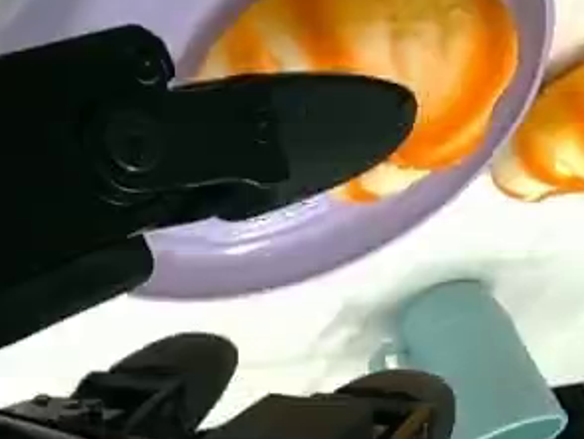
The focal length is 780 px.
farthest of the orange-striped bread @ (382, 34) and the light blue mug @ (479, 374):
The light blue mug
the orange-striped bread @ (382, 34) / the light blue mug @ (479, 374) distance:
24 cm
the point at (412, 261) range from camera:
43 cm
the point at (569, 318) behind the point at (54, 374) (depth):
17 cm
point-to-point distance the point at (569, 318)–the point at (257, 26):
41 cm
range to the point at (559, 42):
32 cm
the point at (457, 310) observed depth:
45 cm
